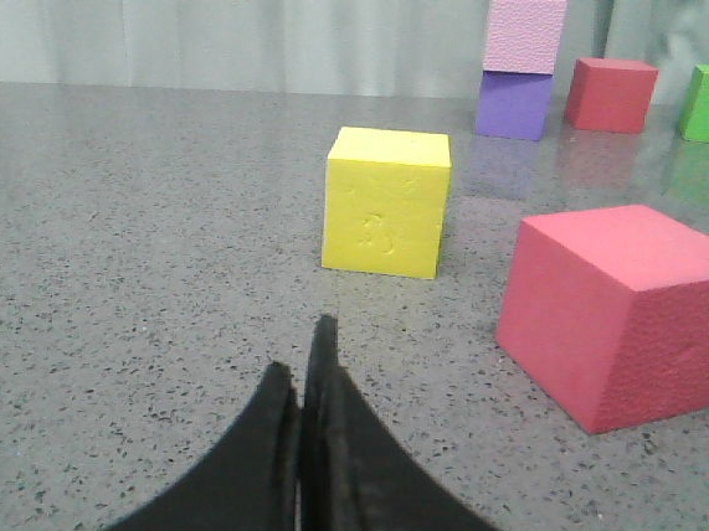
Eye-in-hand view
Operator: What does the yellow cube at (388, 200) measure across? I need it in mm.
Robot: Just about 59 mm.
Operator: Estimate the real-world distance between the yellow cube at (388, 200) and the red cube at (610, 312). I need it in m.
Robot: Estimated: 0.127 m.
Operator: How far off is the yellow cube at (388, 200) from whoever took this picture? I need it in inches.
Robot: 11.9 in.
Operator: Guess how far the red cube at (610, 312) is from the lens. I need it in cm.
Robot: It's roughly 20.2 cm from the lens.
